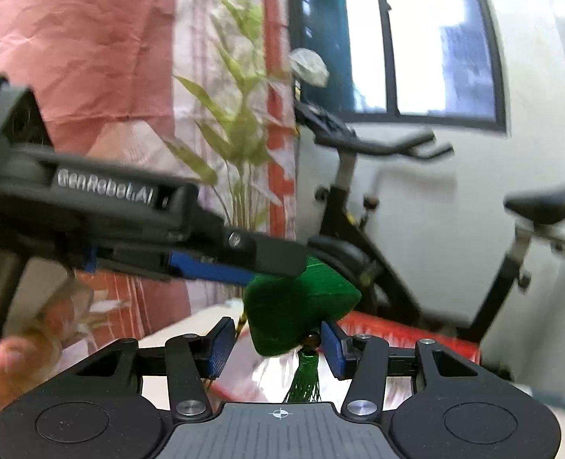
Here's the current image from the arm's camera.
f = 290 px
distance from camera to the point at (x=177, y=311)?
60.9 centimeters
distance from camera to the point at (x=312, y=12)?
129.9 centimeters
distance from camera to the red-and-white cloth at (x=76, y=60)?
34.4 centimeters
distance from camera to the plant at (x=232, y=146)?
66.4 centimeters
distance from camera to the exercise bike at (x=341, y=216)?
92.7 centimeters
